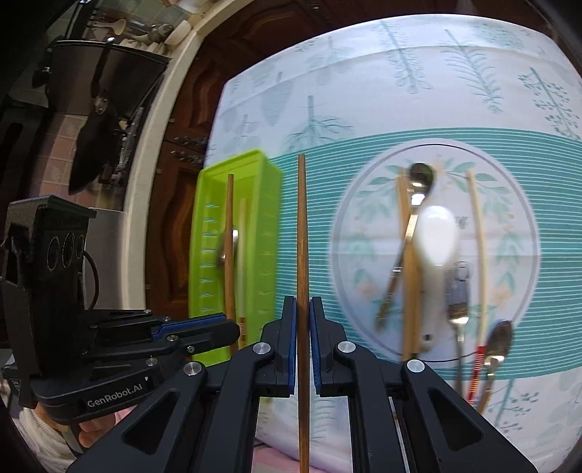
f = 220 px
Estimate the distance from the camera to point 141,213.
=> 34.5 centimetres
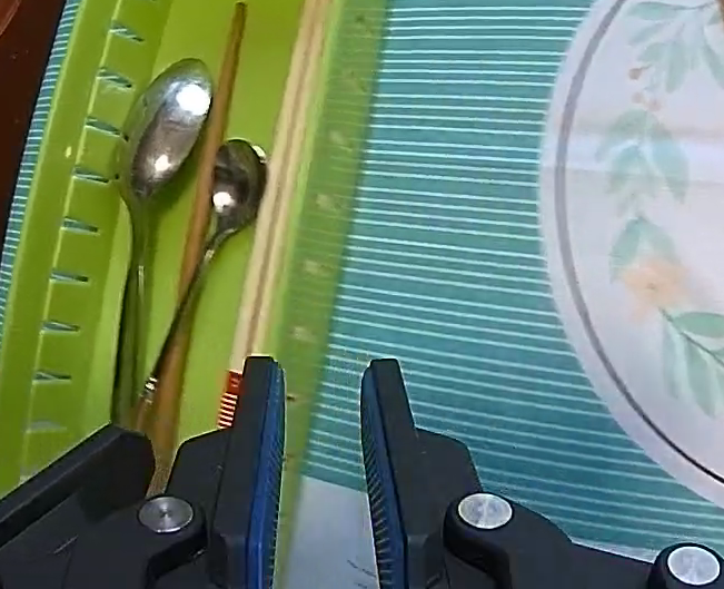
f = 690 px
Estimate the distance from the camera to point 265,26.
=> 25.1 centimetres
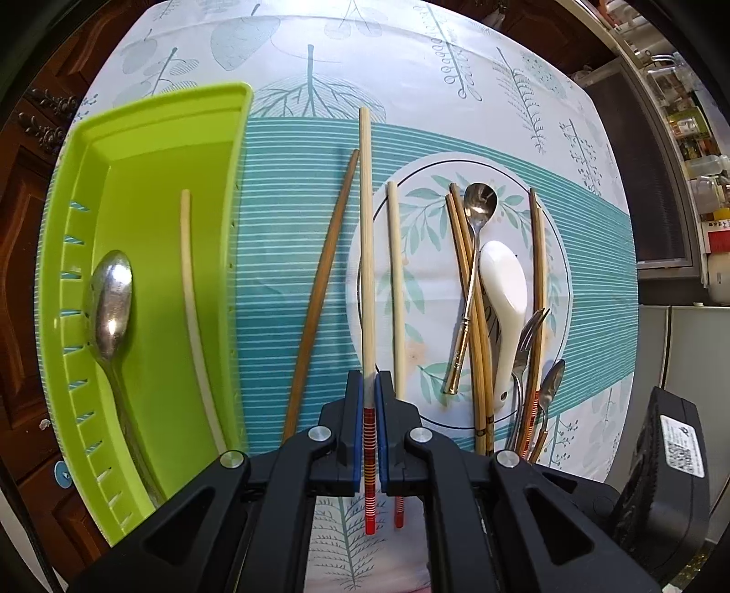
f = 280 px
Estimate the distance from the camera to point 400,99.
=> 16.3 centimetres
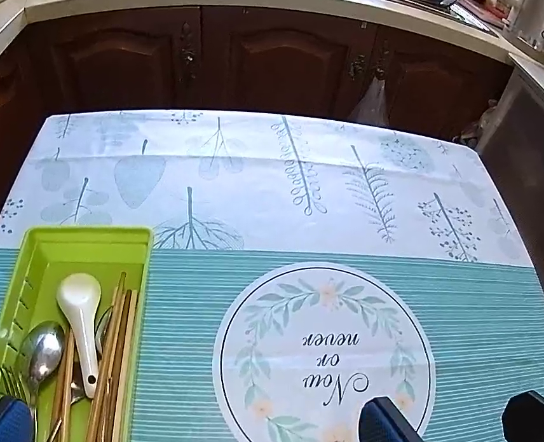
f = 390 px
Estimate the distance from the camera to point 288,67.
=> 81.8 centimetres
